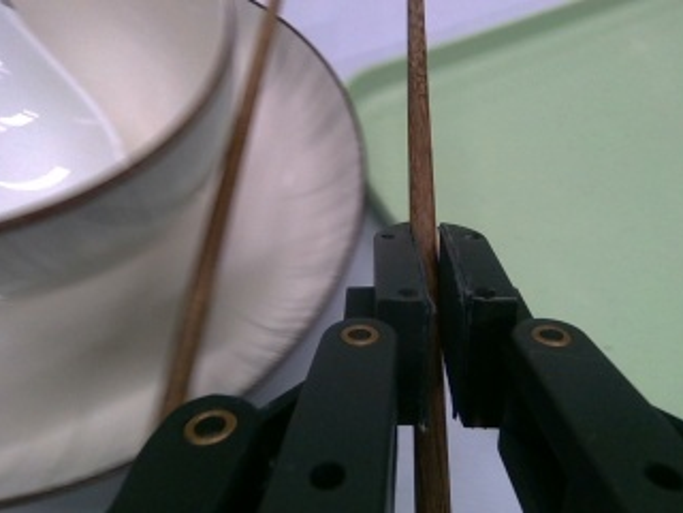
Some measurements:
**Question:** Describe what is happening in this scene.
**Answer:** A black gripper is holding a thin brown wooden stick between its jaws, with another similar stick to the left. Beside it is a white plate with a brown-rimmed bowl on it, and something white and shiny is inside the bowl. A light green tray lies on the right.

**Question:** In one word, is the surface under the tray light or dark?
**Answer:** Light

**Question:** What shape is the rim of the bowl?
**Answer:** The rim of the bowl is round.

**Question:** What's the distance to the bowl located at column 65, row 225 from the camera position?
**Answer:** 0.087 metres.

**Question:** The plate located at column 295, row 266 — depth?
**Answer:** 0.149 metres.

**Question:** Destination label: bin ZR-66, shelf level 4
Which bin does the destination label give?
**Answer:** Bin ZR-66

